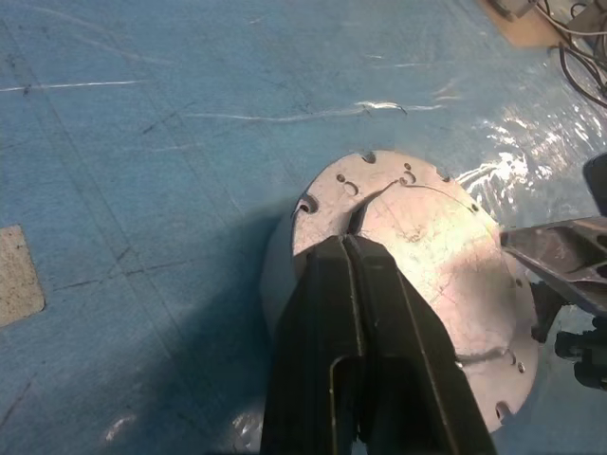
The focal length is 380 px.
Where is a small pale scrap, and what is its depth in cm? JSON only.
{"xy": [22, 299], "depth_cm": 9.4}
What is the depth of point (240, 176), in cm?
14.9
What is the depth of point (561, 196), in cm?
33.8
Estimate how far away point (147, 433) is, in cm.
9.5
